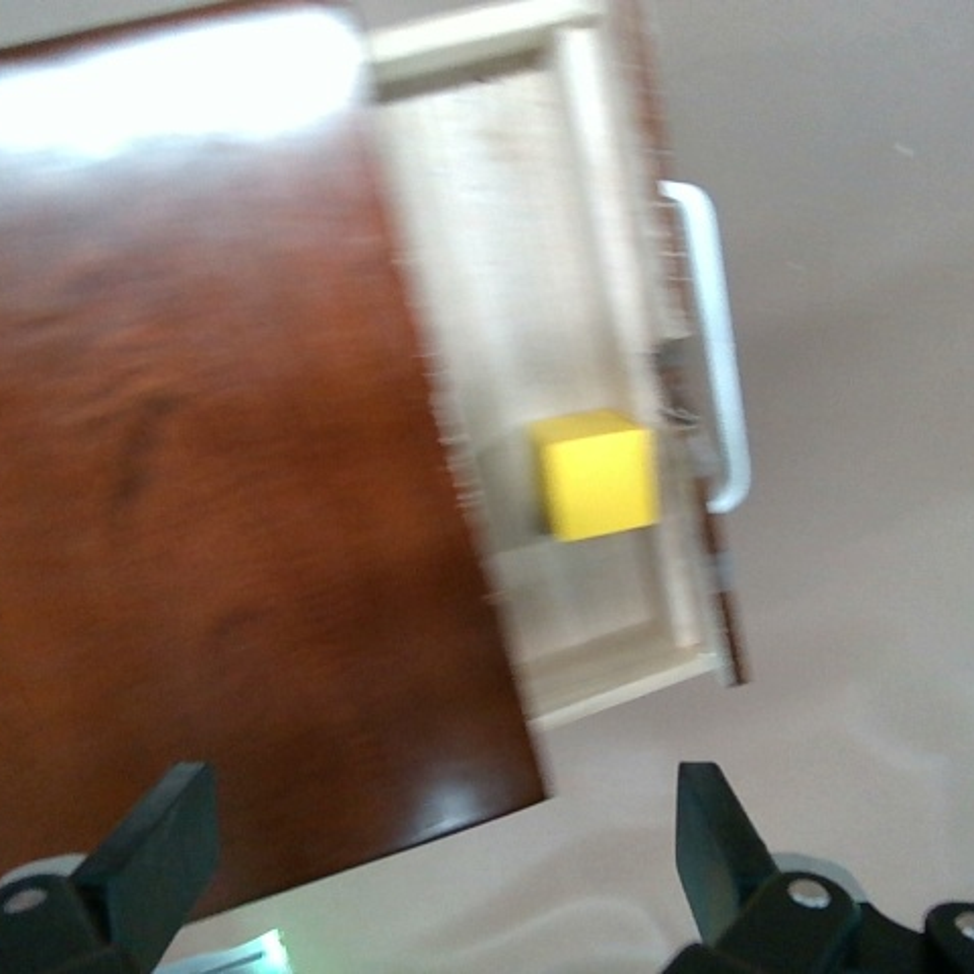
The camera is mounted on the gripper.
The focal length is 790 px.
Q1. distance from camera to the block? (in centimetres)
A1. Around 37.3cm.

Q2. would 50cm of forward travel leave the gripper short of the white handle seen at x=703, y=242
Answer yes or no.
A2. No.

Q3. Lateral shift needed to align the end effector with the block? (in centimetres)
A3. Right by 5.7cm.

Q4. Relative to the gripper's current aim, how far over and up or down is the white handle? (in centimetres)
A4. Right by 14.7cm; up by 19.8cm.

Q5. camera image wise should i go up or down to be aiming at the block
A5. Up.

